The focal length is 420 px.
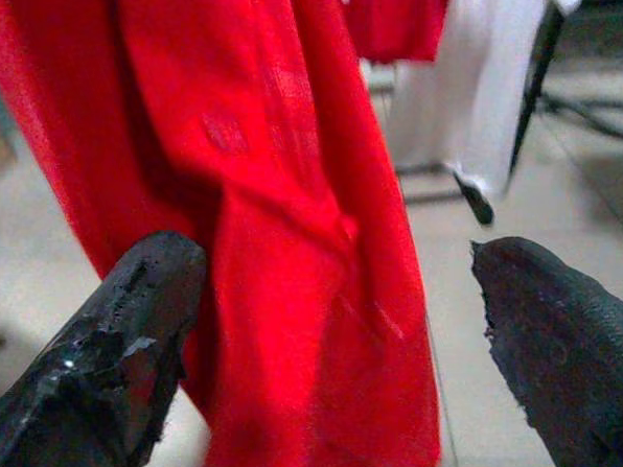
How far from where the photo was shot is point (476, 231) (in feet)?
3.211

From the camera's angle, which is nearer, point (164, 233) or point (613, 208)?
point (164, 233)

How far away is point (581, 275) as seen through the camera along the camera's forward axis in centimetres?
7.5

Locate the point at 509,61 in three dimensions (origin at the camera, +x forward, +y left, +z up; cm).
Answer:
(86.1, -41.4, 36.0)

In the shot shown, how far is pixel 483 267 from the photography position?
9.7 cm

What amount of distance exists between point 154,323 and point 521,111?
1.047 metres

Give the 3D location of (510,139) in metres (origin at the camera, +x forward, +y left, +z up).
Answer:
(0.942, -0.453, 0.214)

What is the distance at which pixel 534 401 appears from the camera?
7.9 cm

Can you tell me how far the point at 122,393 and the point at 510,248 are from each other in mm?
78

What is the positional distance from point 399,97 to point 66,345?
104.8 centimetres

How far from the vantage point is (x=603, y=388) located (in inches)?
2.40

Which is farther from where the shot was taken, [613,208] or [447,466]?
[613,208]

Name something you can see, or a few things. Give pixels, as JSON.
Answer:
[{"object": "red garment", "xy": [283, 210]}]

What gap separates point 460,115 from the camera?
98.3 centimetres

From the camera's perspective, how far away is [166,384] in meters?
0.077

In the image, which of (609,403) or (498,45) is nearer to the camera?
(609,403)

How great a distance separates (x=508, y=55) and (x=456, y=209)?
0.358m

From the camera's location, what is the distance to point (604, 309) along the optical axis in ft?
0.214
